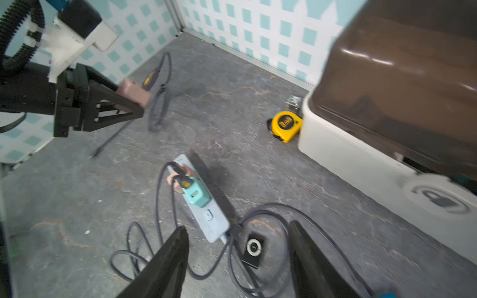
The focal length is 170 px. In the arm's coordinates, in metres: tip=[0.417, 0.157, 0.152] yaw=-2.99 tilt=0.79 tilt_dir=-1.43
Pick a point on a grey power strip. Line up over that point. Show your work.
Grey power strip: at (215, 227)
Where the gripper would land: (234, 215)
Error right in the picture ≈ -0.031 m
Error up in the picture ≈ -0.016 m
Picture right, in the arm's axes = (cos(yaw), sin(yaw)) = (cos(-2.99), sin(-2.99)) = (-0.989, -0.151)
Picture up, in the arm's axes = (-sin(yaw), cos(yaw)) = (0.151, -0.989)
Move = error right × picture right + error up × picture up = -0.031 × (-0.989, -0.151) + (-0.016) × (0.151, -0.989) = (0.028, 0.021) m
New position = tip + move = (0.417, 0.157) + (0.028, 0.021) = (0.445, 0.178) m
Distance to move = √(0.028² + 0.021²) = 0.035 m
Lined up already (within 0.02 m)? 0.035 ≥ 0.02, so no
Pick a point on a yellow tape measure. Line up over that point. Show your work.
Yellow tape measure: at (286, 125)
Where the gripper would land: (234, 215)
Error right in the picture ≈ 0.105 m
Error up in the picture ≈ 0.161 m
Picture right, in the arm's axes = (cos(yaw), sin(yaw)) = (cos(-2.99), sin(-2.99)) = (-0.989, -0.151)
Picture up, in the arm's axes = (-sin(yaw), cos(yaw)) = (0.151, -0.989)
Move = error right × picture right + error up × picture up = 0.105 × (-0.989, -0.151) + 0.161 × (0.151, -0.989) = (-0.080, -0.175) m
New position = tip + move = (0.417, 0.157) + (-0.080, -0.175) = (0.337, -0.018) m
Distance to move = √((-0.080)² + (-0.175)²) = 0.192 m
Lined up already (within 0.02 m)? 0.192 ≥ 0.02, so no
